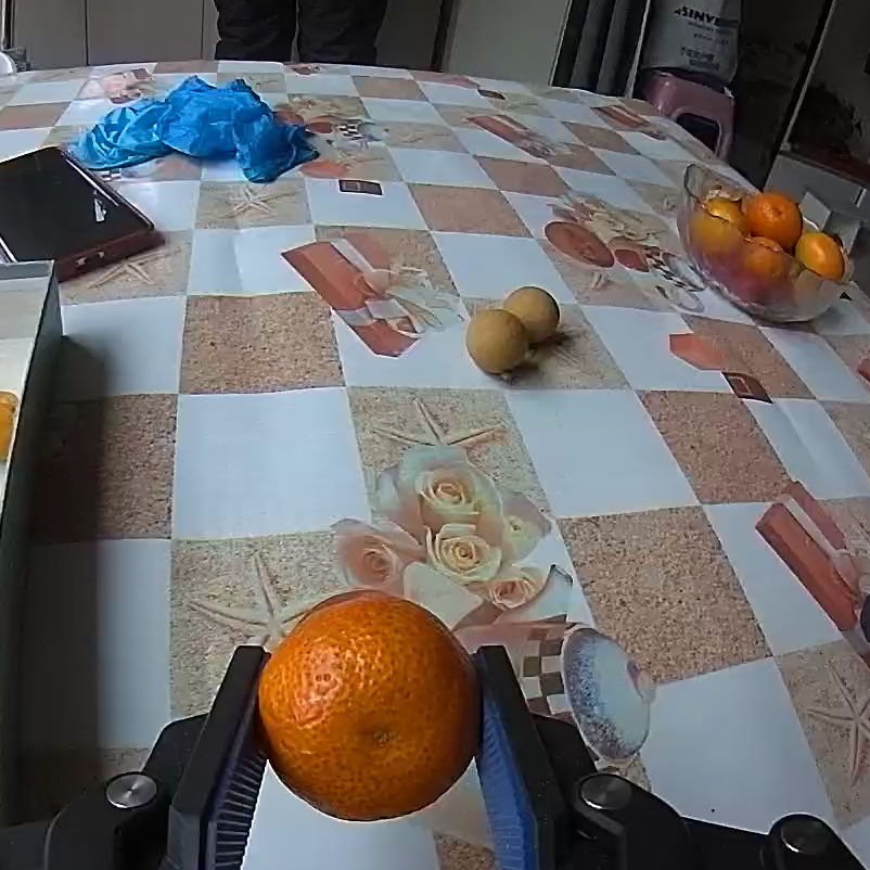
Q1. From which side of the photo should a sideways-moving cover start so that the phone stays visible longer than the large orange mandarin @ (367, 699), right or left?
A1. right

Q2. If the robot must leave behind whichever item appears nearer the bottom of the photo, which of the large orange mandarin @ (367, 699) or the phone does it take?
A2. the phone

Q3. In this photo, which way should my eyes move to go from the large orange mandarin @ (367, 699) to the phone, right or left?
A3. left

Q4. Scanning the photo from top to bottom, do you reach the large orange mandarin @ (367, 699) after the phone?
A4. yes

